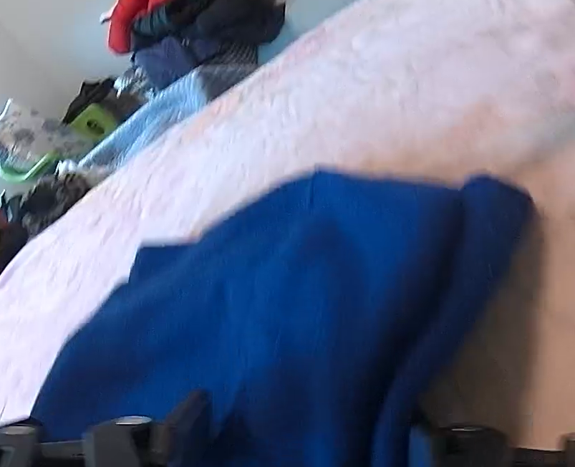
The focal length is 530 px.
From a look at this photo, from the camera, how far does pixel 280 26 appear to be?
1.746 meters

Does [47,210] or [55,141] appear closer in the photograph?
[47,210]

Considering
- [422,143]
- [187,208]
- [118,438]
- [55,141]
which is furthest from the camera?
[55,141]

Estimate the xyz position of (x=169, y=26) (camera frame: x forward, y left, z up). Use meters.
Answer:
(1.637, 0.388, 0.687)

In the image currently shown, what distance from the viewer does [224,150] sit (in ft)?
1.624

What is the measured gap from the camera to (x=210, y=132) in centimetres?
57.7

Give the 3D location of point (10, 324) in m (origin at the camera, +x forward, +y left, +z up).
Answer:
(0.622, 0.362, -0.113)

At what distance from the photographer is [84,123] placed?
8.480 ft

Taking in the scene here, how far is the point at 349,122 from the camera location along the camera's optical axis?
0.349m

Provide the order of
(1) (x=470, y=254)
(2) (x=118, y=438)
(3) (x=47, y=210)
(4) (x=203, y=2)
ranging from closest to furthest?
(2) (x=118, y=438)
(1) (x=470, y=254)
(3) (x=47, y=210)
(4) (x=203, y=2)

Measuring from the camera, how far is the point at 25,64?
2.787 meters

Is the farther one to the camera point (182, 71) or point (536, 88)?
point (182, 71)

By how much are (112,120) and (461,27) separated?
2474 millimetres

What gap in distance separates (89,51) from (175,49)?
131.6 cm

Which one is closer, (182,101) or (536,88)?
(536,88)

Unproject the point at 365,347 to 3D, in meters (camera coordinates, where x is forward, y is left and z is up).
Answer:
(0.130, -0.019, -0.028)

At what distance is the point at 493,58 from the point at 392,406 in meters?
0.235

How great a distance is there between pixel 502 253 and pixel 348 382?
0.062 metres

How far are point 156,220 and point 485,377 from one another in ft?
1.275

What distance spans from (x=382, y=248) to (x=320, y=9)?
1.724m

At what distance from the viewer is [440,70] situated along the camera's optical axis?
315 millimetres

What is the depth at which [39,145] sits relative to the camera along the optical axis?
2305 millimetres

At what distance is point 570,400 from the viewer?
4.81 inches
